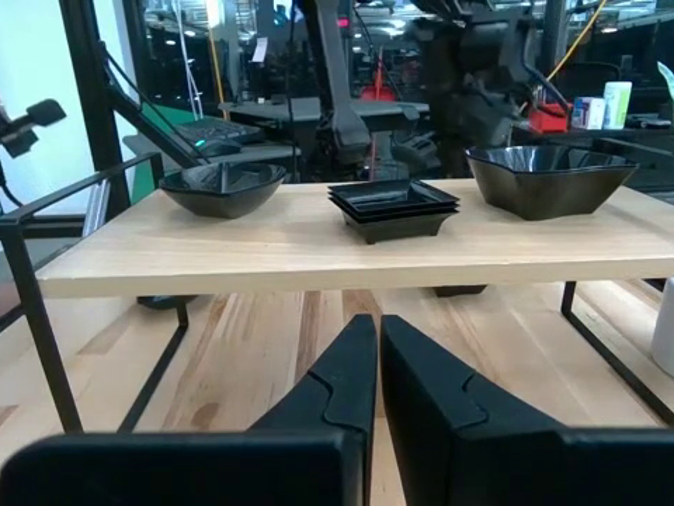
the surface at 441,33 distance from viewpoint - 511 millimeters
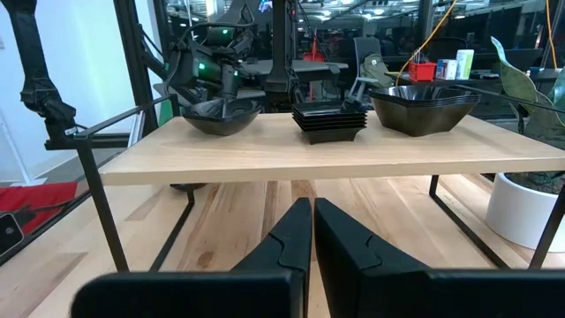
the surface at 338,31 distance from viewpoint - 3515 millimeters
